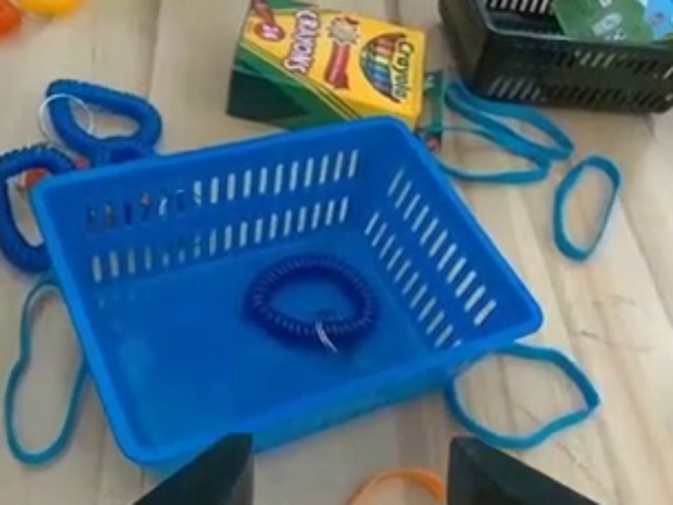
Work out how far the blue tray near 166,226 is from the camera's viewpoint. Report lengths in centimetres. The camera is 28.4 centimetres from the blue tray near 166,226.
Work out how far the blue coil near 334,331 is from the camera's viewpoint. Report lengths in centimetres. The camera is 29.4 centimetres from the blue coil near 334,331.
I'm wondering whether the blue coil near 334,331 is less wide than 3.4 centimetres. No
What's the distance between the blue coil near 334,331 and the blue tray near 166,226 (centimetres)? I get 8.0 centimetres.
